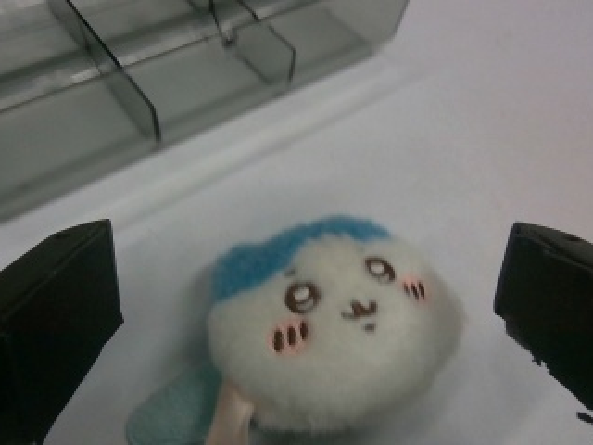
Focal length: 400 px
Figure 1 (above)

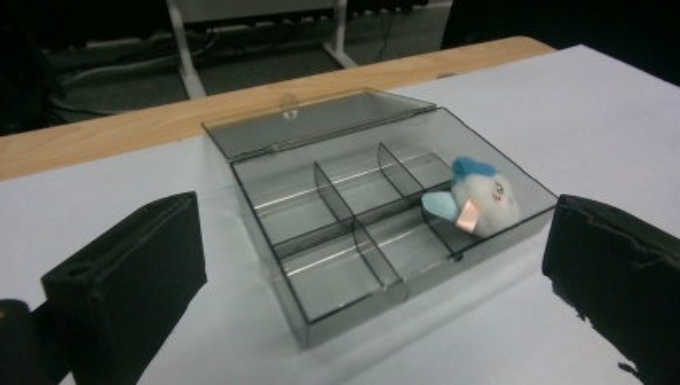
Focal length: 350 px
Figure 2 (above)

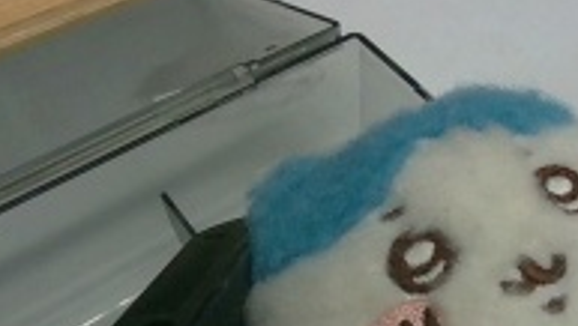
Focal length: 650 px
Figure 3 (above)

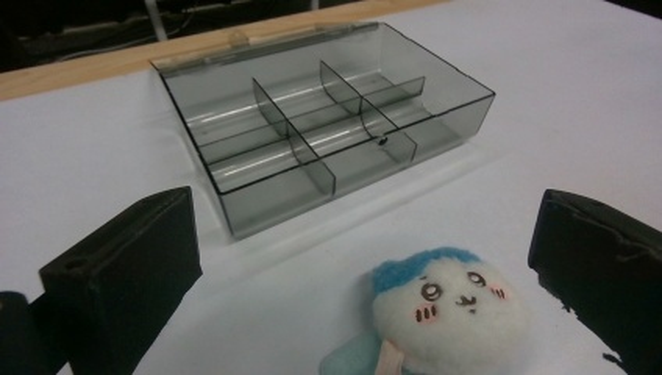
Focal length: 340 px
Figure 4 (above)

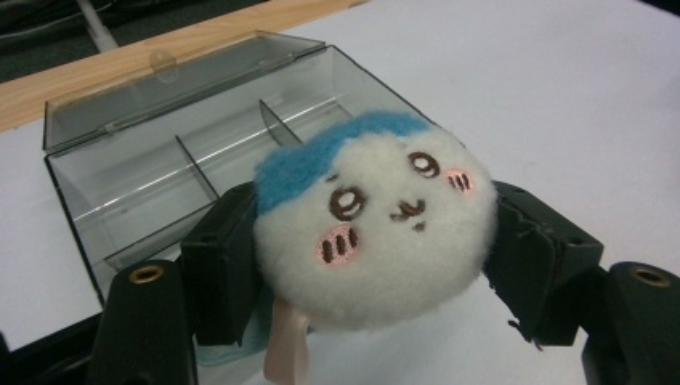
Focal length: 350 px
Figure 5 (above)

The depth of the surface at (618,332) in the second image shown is seven centimetres.
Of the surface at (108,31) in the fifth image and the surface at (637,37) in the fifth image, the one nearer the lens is the surface at (637,37) in the fifth image.
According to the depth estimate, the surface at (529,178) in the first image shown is seventeen centimetres from the camera.
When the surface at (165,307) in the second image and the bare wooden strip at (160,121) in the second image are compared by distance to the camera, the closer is the surface at (165,307) in the second image.
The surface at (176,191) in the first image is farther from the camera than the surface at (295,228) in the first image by three centimetres.
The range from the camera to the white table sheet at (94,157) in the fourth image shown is twenty-three centimetres.
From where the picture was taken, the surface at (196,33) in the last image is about thirty-seven centimetres away.
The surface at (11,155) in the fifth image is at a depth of twenty-three centimetres.
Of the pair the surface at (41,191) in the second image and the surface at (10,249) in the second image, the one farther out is the surface at (41,191) in the second image.
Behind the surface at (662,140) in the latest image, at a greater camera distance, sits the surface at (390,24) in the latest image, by nine centimetres.
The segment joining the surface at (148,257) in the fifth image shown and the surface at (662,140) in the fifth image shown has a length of thirty-seven centimetres.
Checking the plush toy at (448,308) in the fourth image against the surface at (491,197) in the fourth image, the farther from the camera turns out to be the surface at (491,197) in the fourth image.
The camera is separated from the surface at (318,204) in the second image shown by twenty-seven centimetres.
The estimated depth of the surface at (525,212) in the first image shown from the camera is sixteen centimetres.
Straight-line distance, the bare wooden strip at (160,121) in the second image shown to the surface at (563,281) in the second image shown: thirty-eight centimetres.
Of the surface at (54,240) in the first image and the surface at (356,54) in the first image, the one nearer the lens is the surface at (54,240) in the first image.
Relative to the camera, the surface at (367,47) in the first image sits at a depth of nineteen centimetres.
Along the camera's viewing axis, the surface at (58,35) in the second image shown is one hundred seventy centimetres out.
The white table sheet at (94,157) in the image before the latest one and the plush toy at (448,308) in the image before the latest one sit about twenty-four centimetres from each other.
